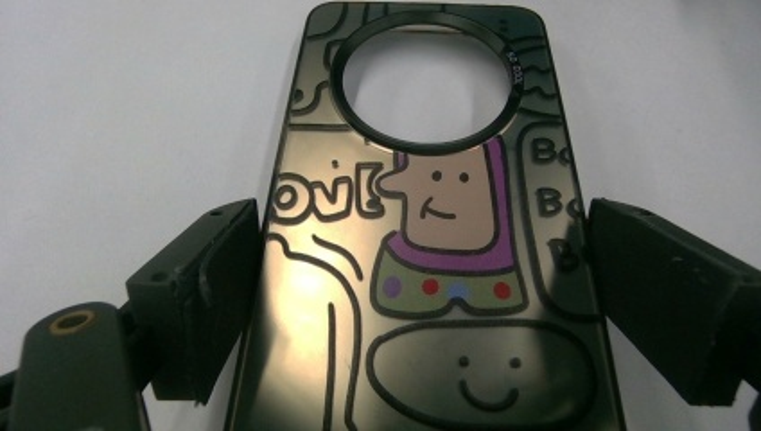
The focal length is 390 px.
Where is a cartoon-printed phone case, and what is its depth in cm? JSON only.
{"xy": [426, 327], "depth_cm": 7.5}
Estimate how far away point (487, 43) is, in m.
0.116
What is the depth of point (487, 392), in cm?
7.0
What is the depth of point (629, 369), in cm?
9.0
